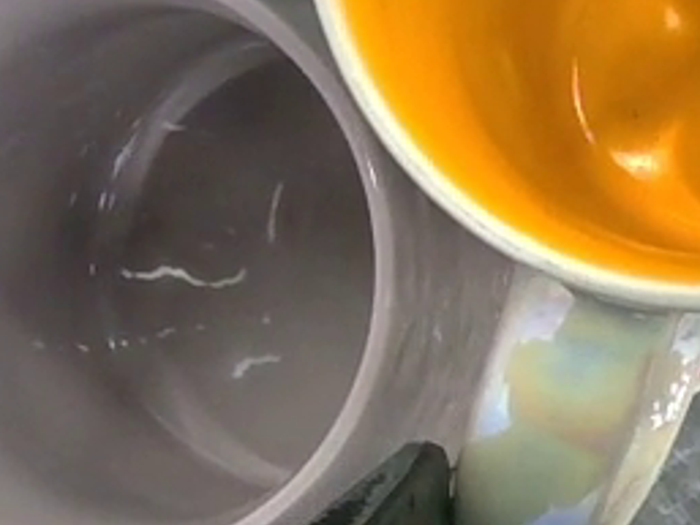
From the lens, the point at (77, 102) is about 0.228 m away.
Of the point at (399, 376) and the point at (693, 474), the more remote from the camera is the point at (693, 474).
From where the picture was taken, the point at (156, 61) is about 0.232 m away.
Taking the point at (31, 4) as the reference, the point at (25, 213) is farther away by 0.044 m.
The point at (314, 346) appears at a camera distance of 0.258 m.
